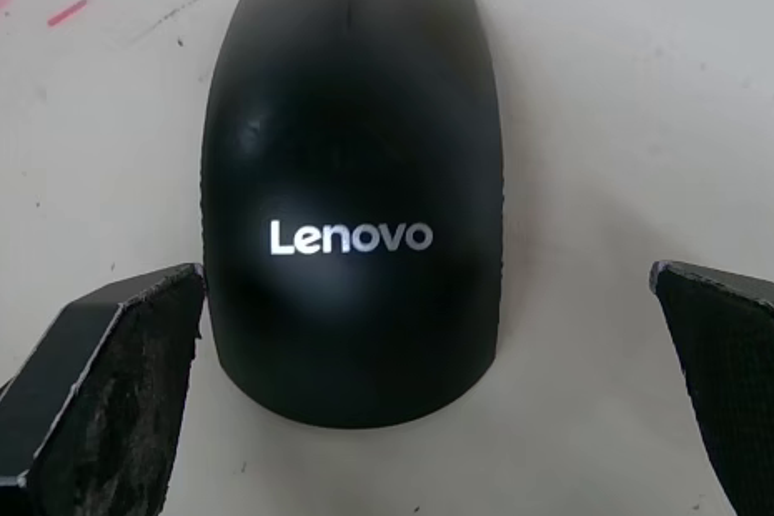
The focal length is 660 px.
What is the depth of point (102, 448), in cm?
6.4
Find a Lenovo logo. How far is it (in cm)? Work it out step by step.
Position in the image: (363, 238)
Opposite edges: (270, 237), (431, 237)
Span in pixels = 431 - 270 = 161 px
Real span ≈ 2.8 cm
Depth = focal length * real span / span in pixels = 660 * 2.8 / 161 = 11.5 cm
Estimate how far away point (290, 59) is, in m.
0.127
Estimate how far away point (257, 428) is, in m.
0.121
